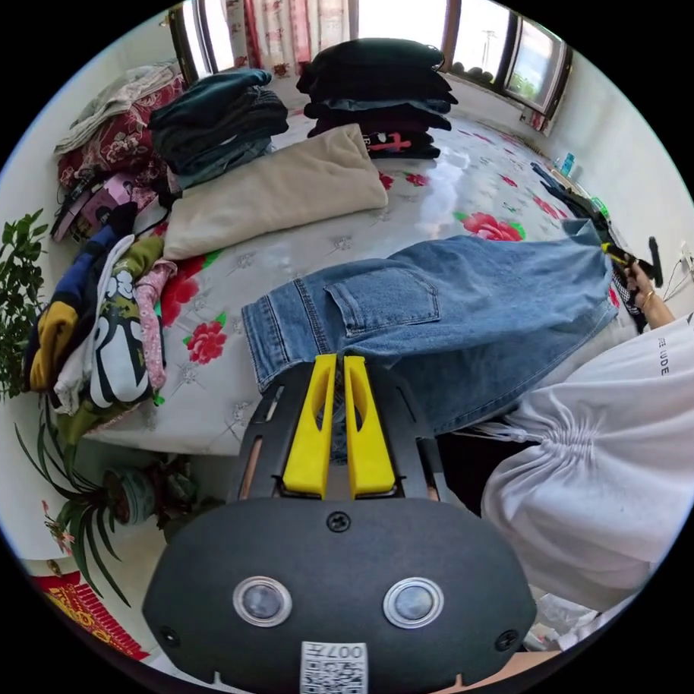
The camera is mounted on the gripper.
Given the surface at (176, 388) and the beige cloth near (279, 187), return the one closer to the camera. That would be the surface at (176, 388).
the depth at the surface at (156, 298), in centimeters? Estimated at 32.1 cm.
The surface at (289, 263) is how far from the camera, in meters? Roughly 0.372 m.
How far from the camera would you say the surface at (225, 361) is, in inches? I'd estimate 12.0 in.
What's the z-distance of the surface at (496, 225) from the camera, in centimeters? 43.5 cm.
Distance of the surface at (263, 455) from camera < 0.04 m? No
